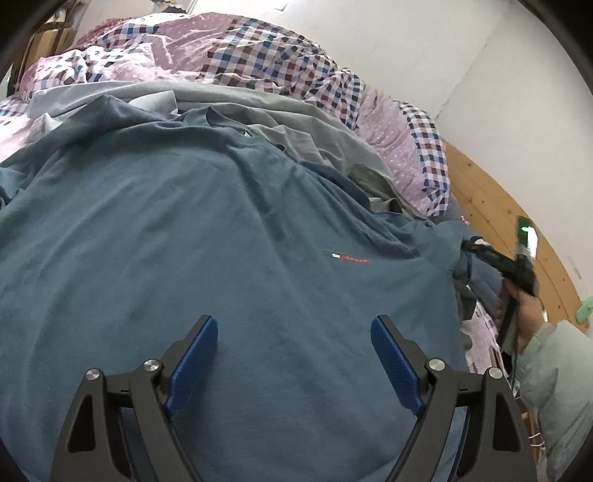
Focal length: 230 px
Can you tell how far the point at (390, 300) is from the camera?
23.8 cm
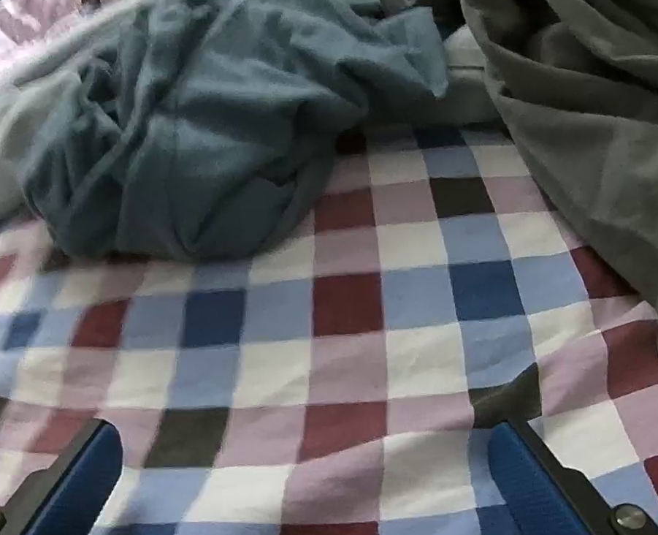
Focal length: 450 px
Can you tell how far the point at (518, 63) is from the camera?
15.6 cm
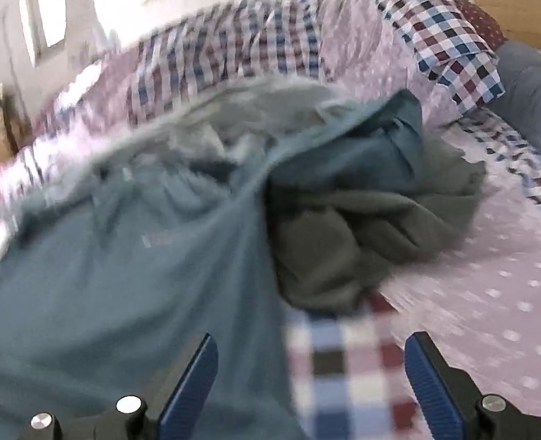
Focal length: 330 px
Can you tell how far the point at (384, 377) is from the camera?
18.6 cm
